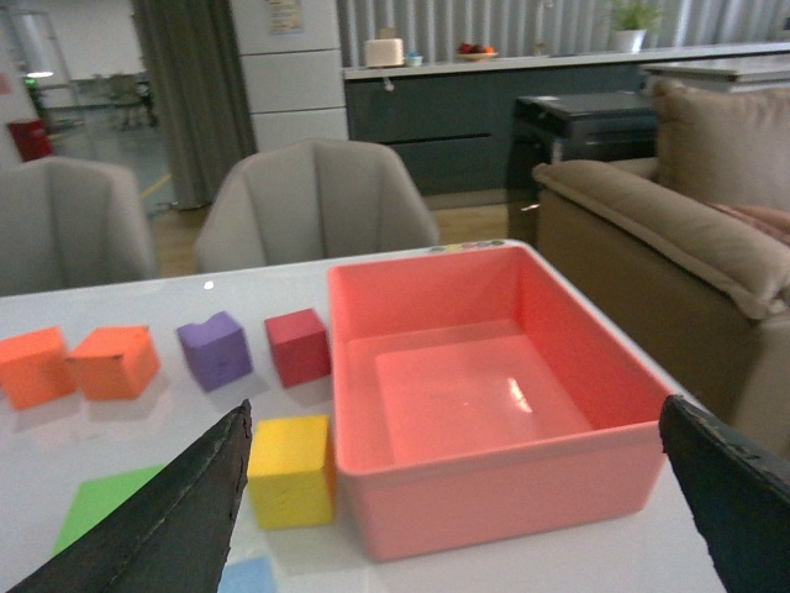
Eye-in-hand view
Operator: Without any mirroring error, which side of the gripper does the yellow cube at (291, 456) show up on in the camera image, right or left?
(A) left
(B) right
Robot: A
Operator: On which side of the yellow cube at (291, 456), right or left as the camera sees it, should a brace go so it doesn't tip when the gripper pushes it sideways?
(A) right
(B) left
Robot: B
